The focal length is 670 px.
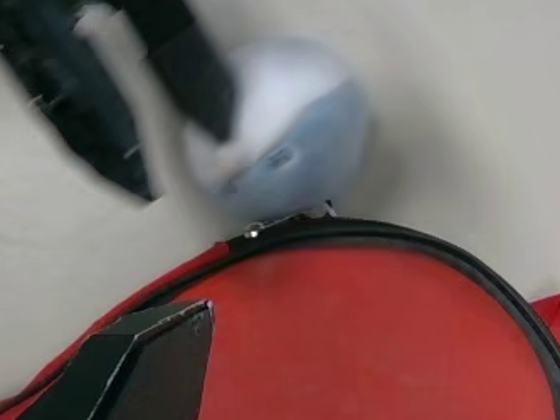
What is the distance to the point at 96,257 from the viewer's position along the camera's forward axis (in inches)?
11.23

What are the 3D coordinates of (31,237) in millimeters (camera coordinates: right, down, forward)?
(-104, 12, 292)

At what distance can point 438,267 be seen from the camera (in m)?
0.27

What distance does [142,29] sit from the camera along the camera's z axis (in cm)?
24.5

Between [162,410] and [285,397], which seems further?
[285,397]

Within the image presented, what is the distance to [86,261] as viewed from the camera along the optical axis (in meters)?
0.28

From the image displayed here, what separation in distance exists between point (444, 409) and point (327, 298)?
6.2 centimetres

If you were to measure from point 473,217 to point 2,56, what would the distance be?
0.20 meters

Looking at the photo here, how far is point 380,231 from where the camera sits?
27.9cm

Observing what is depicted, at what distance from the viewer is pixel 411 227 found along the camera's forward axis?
30.0 cm

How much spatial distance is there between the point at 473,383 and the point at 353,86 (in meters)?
0.13

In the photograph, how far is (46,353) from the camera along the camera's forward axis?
259 millimetres

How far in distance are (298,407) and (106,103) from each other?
121 mm

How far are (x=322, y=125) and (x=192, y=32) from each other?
0.192 feet

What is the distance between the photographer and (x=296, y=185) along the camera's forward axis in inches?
10.43

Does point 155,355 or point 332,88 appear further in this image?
point 332,88

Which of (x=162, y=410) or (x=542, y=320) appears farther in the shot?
(x=542, y=320)

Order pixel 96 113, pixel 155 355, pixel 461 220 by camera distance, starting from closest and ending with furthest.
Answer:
pixel 155 355, pixel 96 113, pixel 461 220

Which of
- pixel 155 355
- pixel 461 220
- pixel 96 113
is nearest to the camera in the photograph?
pixel 155 355

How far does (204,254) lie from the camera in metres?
0.27

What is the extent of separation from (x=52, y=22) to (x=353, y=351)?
151mm

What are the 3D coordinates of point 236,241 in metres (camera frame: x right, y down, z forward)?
(-0.017, 0.013, 0.274)

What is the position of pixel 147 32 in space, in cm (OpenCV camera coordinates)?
(-4.6, -6.3, 24.6)
